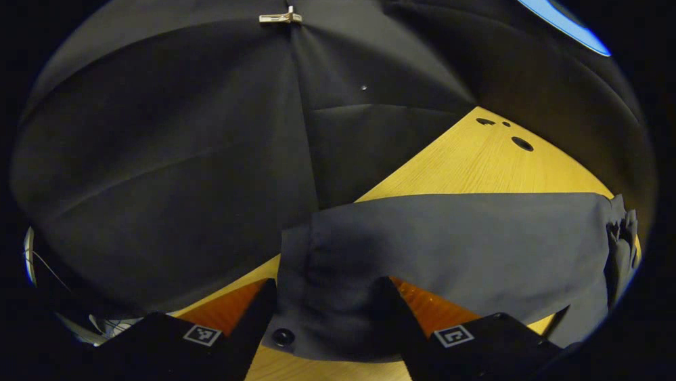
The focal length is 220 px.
Could you figure out which of the point at <189, 245> and the point at <476, 251> is farther away? The point at <189, 245>.
Could you figure out which of the point at <225, 325> and the point at <427, 54> is farther away? The point at <427, 54>.
Along the viewing direction, how far away is the point at <153, 147>? 12.8 in.
